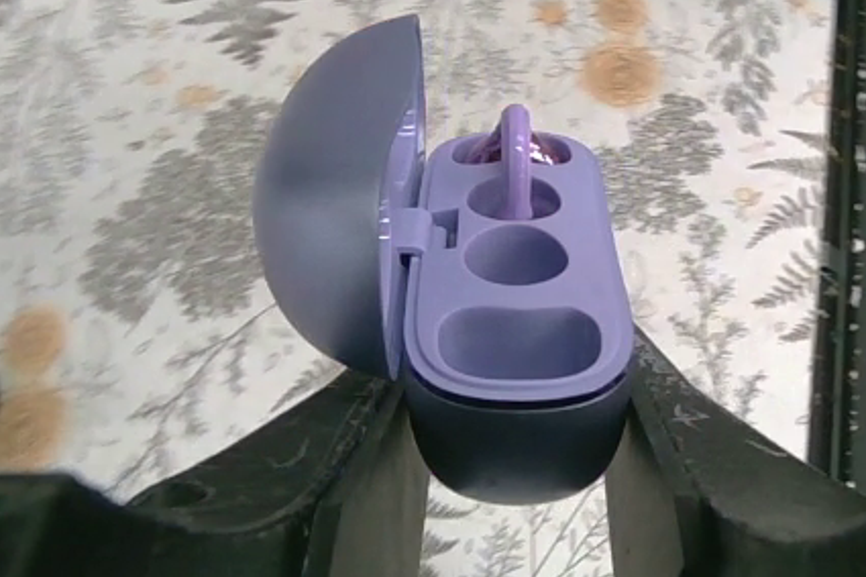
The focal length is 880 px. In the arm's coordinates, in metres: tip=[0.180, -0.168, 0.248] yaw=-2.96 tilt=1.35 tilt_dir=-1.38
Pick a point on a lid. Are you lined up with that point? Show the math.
Lid: at (343, 155)
Where the gripper would land, going straight down: (517, 337)
Error right in the picture ≈ -0.019 m
Error up in the picture ≈ 0.001 m
Picture right, in the arm's axes = (cos(yaw), sin(yaw)) = (cos(-2.96), sin(-2.96)) = (-0.984, -0.181)
Picture up, in the arm's axes = (-sin(yaw), cos(yaw)) = (0.181, -0.984)
Move = error right × picture right + error up × picture up = -0.019 × (-0.984, -0.181) + 0.001 × (0.181, -0.984) = (0.019, 0.002) m
Target = tip + move = (0.180, -0.168) + (0.019, 0.002) = (0.199, -0.166) m
Length of the move = √(0.019² + 0.002²) = 0.019 m
Lined up (within 0.02 m)? 0.019 < 0.02, so yes
